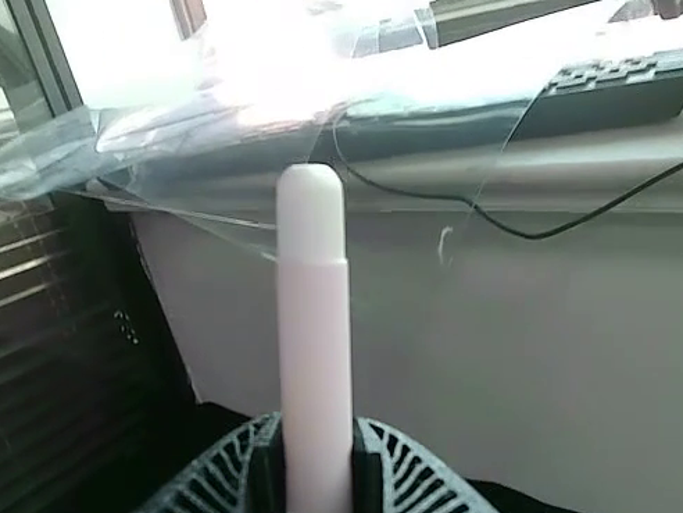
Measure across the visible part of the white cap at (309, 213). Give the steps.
Physical size ≈ 1.9 cm
Opposite edges: (308, 164), (311, 261)
Apparent size = √((311 − 308)² + (261 − 164)²) = 97 px
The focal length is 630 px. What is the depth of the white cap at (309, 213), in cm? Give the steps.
Distance = focal length × physical size / apparent size = 630 × 1.9 / 97 = 12.3 cm
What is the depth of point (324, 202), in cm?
12.1
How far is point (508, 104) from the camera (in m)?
0.325
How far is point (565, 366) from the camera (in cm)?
40.3
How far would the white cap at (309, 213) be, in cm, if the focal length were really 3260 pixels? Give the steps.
Distance = focal length × physical size / apparent size = 3260 × 1.9 / 97 = 63.9 cm
